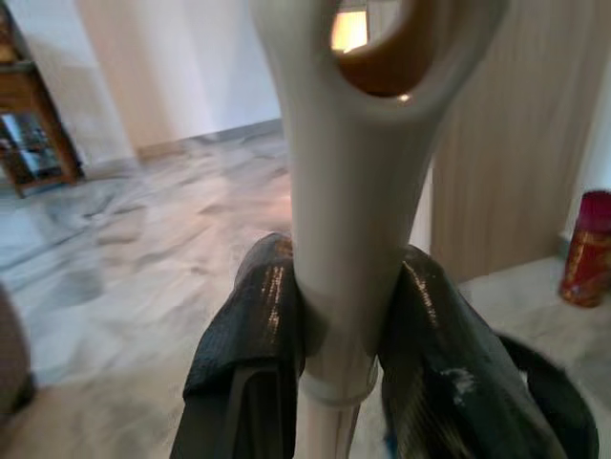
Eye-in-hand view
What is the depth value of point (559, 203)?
1.069 metres
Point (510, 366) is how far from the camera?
0.067 metres
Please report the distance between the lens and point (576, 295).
0.979 metres
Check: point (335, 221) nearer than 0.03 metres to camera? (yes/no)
no
